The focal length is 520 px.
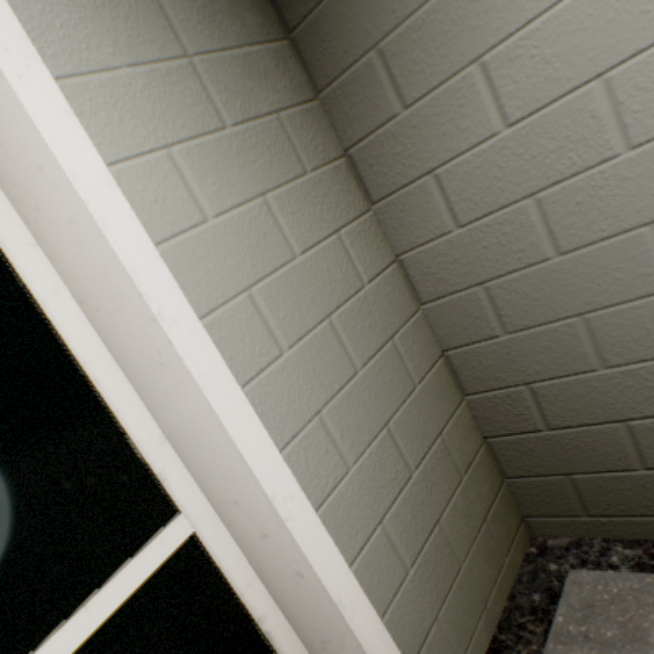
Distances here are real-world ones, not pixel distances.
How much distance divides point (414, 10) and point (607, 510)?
148cm

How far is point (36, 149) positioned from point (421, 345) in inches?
44.6

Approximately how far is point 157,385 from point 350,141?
3.04ft

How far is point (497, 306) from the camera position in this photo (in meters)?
1.57

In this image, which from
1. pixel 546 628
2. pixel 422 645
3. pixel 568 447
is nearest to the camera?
pixel 422 645

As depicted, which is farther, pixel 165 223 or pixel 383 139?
pixel 383 139

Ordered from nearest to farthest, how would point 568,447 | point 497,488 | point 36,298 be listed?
point 36,298 → point 568,447 → point 497,488

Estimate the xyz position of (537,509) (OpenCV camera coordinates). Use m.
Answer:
(0.70, 0.62, 1.79)

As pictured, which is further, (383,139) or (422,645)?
(383,139)

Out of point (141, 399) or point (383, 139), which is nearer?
point (141, 399)

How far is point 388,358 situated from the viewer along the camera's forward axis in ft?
4.93

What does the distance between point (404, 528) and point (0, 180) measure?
4.01ft

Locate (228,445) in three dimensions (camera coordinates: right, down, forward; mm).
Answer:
(-204, 244, 1028)

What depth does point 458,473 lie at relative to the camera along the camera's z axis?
161 centimetres

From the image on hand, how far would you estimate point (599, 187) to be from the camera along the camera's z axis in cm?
133

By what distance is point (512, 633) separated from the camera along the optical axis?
1.50 m

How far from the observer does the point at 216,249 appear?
45.2 inches

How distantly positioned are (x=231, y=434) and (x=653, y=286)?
1.05 m

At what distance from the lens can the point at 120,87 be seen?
108 centimetres

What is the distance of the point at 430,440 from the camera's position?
155 cm

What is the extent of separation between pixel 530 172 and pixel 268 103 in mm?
663

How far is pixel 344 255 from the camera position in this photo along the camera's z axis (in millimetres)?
1478

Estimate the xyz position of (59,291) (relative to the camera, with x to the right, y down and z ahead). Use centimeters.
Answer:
(-54, -7, 102)
